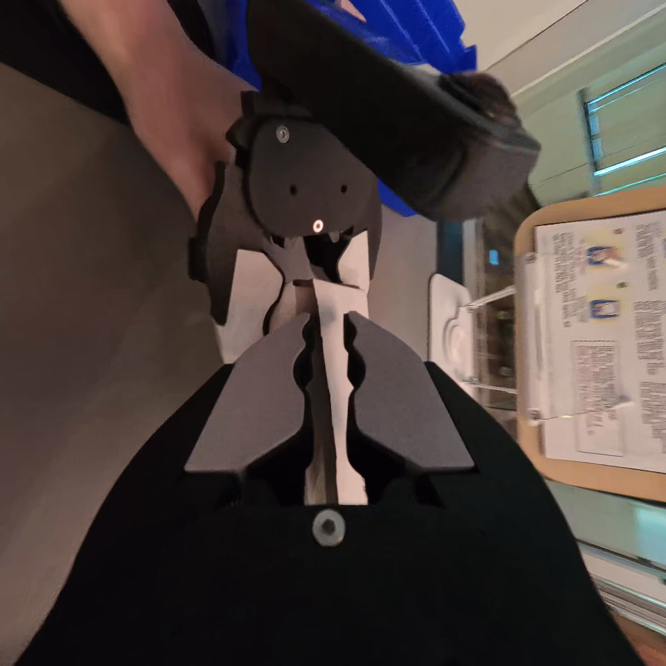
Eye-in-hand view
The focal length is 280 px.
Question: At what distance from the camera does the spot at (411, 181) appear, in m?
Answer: 0.074

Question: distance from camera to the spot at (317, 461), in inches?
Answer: 5.5

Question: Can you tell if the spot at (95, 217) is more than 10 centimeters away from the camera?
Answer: yes

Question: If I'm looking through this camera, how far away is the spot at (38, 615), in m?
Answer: 0.145

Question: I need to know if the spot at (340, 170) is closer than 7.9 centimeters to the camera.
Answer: no

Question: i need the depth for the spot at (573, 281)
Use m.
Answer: 0.335

